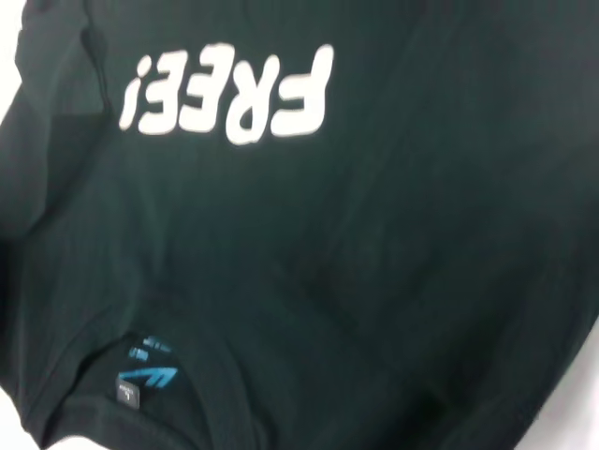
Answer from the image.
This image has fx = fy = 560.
Of the two, the surface at (268, 396) and the surface at (130, 211), the one nearest the camera is the surface at (268, 396).
The camera is separated from the surface at (579, 348) by 20.4 centimetres.
From the viewpoint of this photo, the surface at (503, 127) is 23.6 centimetres away.
The depth of the surface at (370, 340) is 24.8 centimetres.
The extra depth of the surface at (108, 433) over the surface at (326, 235) is 4.8 centimetres.
The vector from the surface at (579, 348) to the surface at (268, 396) has a length of 13.8 centimetres.
